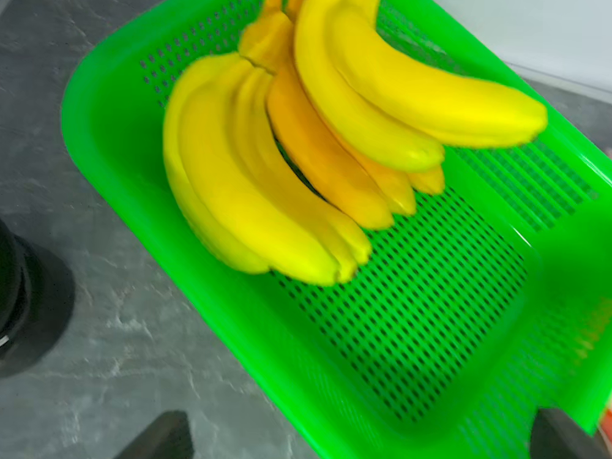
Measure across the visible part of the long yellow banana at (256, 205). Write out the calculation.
Physical size ~ 13.6 cm
Edges: (205, 86), (286, 275)
Apparent size = sqrt((286 - 205)**2 + (275 - 86)**2) = 206 px
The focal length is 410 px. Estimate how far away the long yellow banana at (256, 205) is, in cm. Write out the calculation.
Distance from the camera = focal length * physical size / apparent size = 410 * 13.6 / 206 = 27.1 cm
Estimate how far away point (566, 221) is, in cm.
33.2
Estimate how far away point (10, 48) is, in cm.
37.3
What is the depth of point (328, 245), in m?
0.273
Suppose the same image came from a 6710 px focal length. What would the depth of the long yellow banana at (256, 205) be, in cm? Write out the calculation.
Distance from the camera = focal length * physical size / apparent size = 6710 * 13.6 / 206 = 443.0 cm
